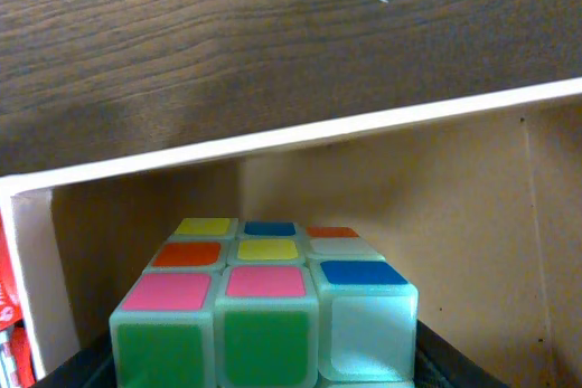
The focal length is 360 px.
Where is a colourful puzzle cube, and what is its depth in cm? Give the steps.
Position in the image: (265, 303)
Endpoints: (215, 329), (317, 329)
Size in the image = 317 − 215 = 102 px
Actual size ≈ 1.8 cm
Distance from the camera = focal length × actual size / size in the image = 360 × 1.8 / 102 = 6.4 cm
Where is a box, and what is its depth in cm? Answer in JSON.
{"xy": [467, 180], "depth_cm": 17.6}
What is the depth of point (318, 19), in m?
0.170
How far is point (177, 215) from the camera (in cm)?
17.2
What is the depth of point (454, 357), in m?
0.064
